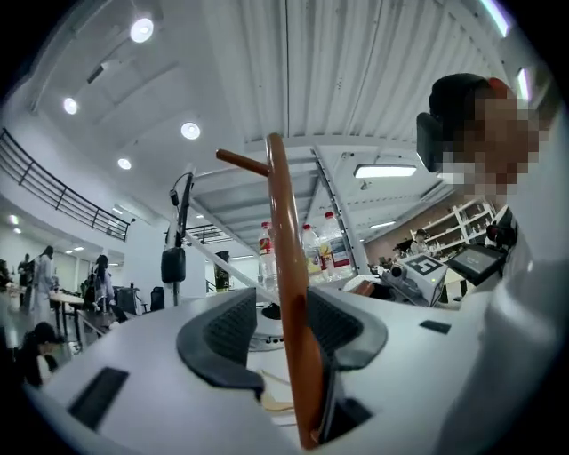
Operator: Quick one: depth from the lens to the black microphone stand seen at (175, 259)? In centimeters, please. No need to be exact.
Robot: Somewhere near 32 centimeters.
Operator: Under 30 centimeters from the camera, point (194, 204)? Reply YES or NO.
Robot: NO
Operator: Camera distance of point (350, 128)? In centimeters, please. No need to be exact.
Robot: 133 centimeters, roughly.
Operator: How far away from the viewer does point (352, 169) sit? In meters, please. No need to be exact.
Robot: About 2.06 meters from the camera.
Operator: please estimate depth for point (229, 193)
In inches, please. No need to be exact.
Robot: Around 23 inches.
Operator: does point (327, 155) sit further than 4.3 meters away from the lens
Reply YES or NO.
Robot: NO
